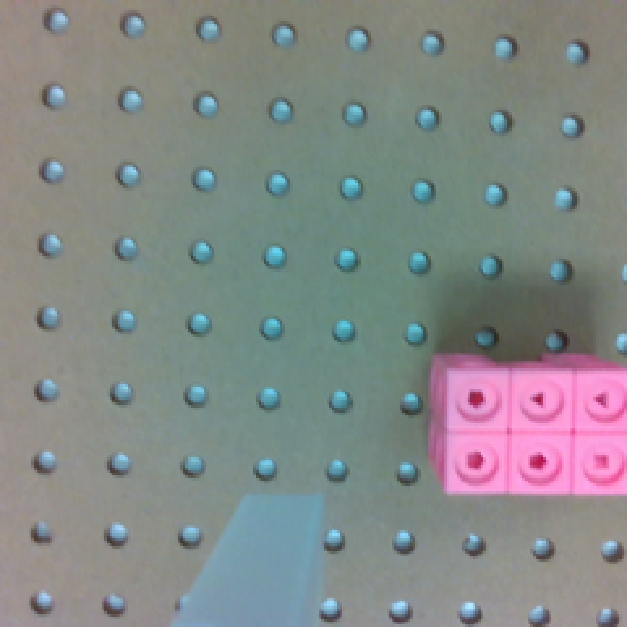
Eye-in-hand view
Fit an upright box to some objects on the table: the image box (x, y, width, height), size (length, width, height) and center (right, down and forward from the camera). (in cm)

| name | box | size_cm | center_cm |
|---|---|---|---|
| pink toy block | [431, 428, 76, 66] | [2.0, 1.8, 4.0] | [4.9, 4.4, 26.3] |
| pink toy block | [431, 355, 78, 79] | [2.2, 2.1, 4.0] | [5.0, 2.4, 26.2] |

